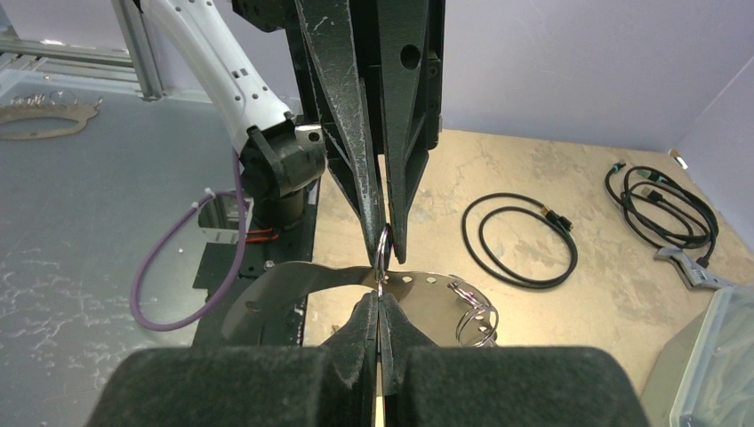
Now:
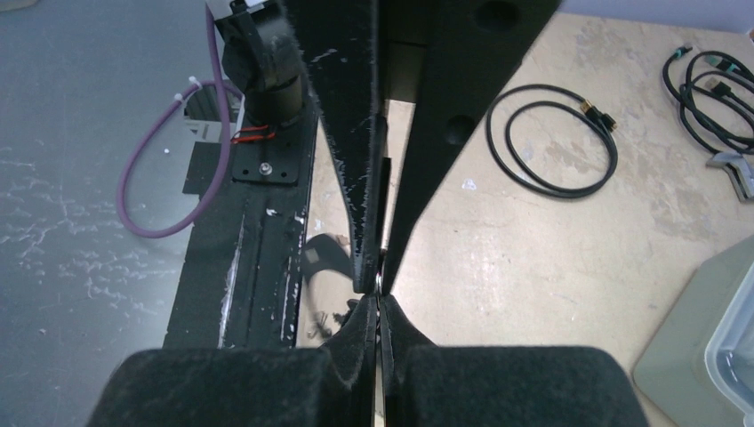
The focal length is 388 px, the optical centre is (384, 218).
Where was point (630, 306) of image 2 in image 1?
hidden
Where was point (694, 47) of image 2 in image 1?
[627, 163]
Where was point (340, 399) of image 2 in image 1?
on the gripper
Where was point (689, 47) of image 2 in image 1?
[623, 163]
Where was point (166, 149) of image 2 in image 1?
[180, 249]
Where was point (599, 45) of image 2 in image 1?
[551, 162]
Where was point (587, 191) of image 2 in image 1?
[554, 282]
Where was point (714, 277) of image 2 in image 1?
[673, 355]
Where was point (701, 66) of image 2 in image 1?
[635, 177]
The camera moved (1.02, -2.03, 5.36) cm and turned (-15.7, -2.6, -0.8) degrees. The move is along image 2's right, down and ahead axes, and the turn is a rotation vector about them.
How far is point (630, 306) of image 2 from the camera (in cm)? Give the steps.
Match in image 1: hidden, so can't triangulate
Depth by eye: about 40.4 cm
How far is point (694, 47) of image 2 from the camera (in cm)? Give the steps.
Match in image 1: (627, 163)
Lens distortion: small
Corrected for the turn = (627, 163) rotated by (15.7, 2.6, 0.8) degrees = (675, 47)
Disparity in x = 675 - 694 = -19 px
Pixels from centre = 675 - 384 = 291 px
Depth = (focal length * move right - pixels from centre * move ahead) / disparity = (388 * 1.02 - 291 * 5.36) / (-19) = (395.76 - 1559.76) / (-19) = -1164 / (-19) = 61.3 cm
